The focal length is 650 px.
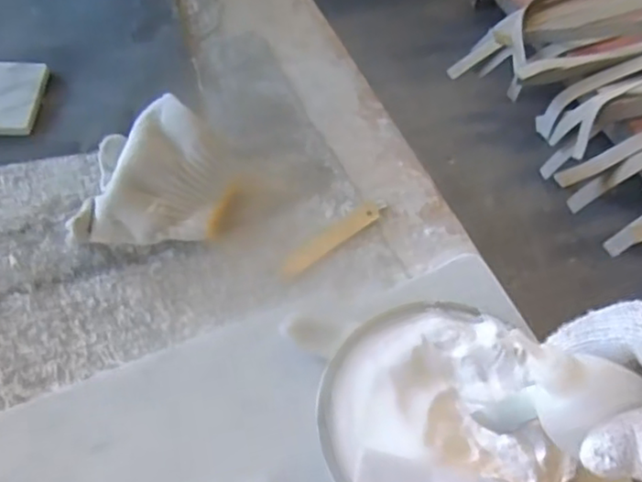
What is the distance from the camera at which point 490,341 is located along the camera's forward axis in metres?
0.416

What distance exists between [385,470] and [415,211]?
25.1 cm

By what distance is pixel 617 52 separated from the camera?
1.529 metres

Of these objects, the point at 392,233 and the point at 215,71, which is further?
the point at 215,71

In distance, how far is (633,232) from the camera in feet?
4.717

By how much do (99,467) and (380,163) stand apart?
315 millimetres

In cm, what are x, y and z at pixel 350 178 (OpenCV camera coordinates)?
(2.4, -5.2, 54.2)

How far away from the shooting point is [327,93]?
0.585 meters

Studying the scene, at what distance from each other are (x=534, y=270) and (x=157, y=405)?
1.313 m

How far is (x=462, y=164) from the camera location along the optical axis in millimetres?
1591

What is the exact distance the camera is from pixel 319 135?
1.823ft

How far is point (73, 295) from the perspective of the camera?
18.36 inches

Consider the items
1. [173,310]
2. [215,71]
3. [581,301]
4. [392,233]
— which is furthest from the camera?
[581,301]

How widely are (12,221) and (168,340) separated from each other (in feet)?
0.520

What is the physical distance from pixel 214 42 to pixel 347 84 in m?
0.133

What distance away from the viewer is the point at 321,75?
1.960 ft

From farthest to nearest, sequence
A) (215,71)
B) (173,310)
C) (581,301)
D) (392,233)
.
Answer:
(581,301)
(215,71)
(392,233)
(173,310)

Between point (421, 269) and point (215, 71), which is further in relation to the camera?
point (215, 71)

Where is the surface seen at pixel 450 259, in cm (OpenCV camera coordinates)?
(9.9, 1.4, 49.9)

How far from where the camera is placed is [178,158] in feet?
1.590

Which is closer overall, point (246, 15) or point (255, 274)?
point (255, 274)

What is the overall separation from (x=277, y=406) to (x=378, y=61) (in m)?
1.559

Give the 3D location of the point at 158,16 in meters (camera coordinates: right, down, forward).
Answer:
(-0.154, -0.212, 0.621)
